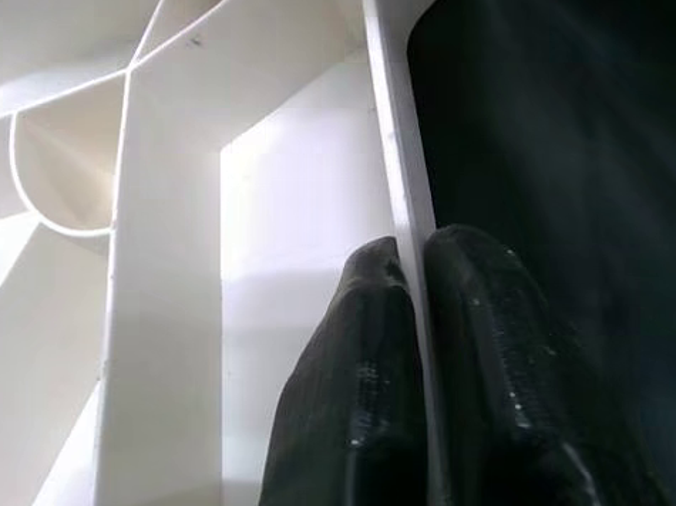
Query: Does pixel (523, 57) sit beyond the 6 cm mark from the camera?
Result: yep
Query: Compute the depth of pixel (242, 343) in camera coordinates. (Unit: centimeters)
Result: 14 cm
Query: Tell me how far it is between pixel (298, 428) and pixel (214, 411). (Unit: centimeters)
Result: 7 cm
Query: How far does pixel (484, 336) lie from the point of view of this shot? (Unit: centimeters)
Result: 6 cm
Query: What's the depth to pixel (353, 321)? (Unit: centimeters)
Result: 7 cm
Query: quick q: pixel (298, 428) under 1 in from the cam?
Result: nope
